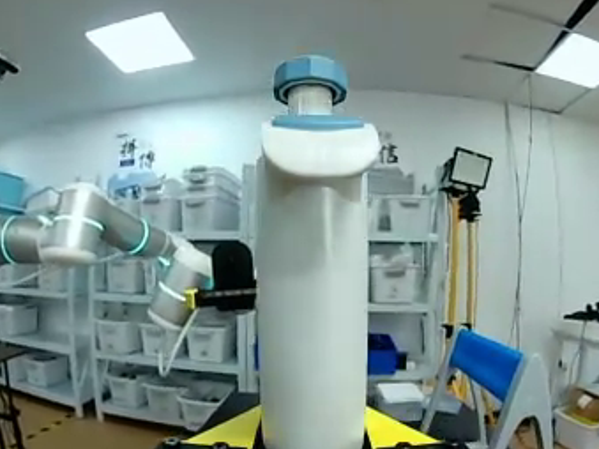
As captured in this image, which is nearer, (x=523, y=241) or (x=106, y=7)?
(x=106, y=7)

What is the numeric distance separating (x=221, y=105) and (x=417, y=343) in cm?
247.4

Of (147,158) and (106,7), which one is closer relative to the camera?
(106,7)

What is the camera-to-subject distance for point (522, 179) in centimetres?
267.3

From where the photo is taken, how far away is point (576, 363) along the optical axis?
2.330m

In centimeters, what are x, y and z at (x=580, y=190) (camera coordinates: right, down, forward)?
(246.3, -39.9, 261.2)

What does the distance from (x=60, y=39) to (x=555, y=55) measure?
3344 mm

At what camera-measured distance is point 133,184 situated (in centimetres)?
293.9

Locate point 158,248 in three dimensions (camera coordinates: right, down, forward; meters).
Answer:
(-0.392, 0.058, 0.982)

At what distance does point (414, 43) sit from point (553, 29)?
0.955 metres

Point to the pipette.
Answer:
(315, 393)

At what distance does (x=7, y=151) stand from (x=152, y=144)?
6.894 feet

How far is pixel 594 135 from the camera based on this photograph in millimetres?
2662

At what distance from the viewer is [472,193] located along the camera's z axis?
2148 mm

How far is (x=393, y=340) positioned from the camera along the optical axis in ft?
8.458

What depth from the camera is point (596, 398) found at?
61.37 inches

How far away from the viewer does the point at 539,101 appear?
263.8 centimetres

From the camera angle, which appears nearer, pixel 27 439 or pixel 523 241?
pixel 27 439
